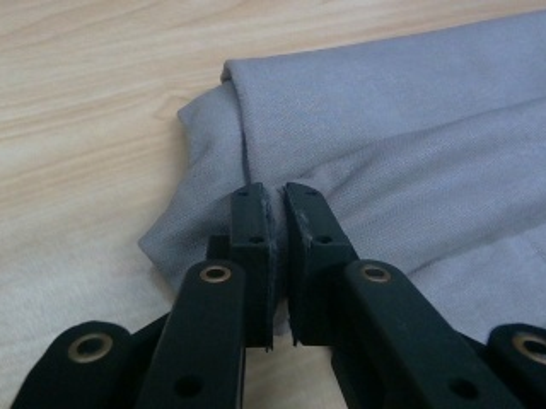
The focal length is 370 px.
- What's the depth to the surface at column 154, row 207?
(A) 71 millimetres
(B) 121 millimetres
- B
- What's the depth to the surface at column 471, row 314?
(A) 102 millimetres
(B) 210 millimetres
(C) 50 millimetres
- A
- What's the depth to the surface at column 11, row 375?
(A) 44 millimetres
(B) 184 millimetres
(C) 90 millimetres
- C
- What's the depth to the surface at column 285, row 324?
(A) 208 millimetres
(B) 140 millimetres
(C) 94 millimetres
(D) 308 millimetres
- C
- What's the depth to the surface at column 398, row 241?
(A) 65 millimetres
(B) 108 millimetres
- B
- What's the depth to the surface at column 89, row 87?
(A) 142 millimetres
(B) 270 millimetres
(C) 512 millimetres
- A
